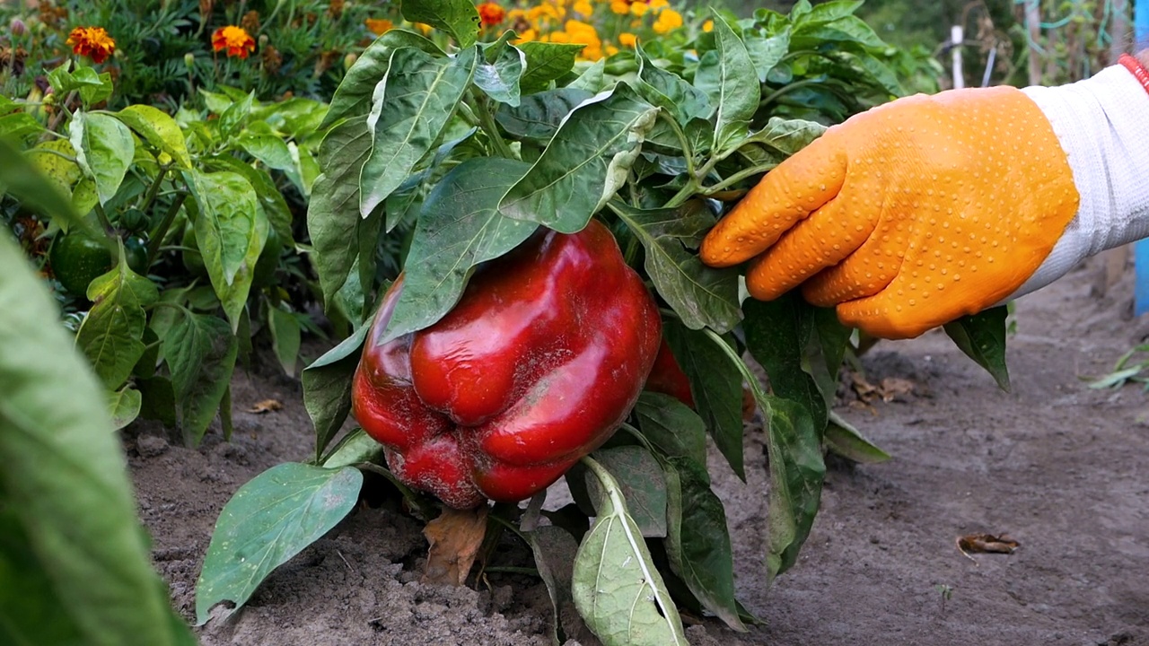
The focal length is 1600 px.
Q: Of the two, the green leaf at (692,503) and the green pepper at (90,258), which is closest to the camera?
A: green leaf
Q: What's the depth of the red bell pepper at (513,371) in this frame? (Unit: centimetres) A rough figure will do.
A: 63
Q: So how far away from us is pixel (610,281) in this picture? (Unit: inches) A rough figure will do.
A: 26
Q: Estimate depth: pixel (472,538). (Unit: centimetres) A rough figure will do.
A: 69
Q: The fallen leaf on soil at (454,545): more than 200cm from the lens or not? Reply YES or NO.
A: NO
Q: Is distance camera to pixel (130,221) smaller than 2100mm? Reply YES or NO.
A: YES
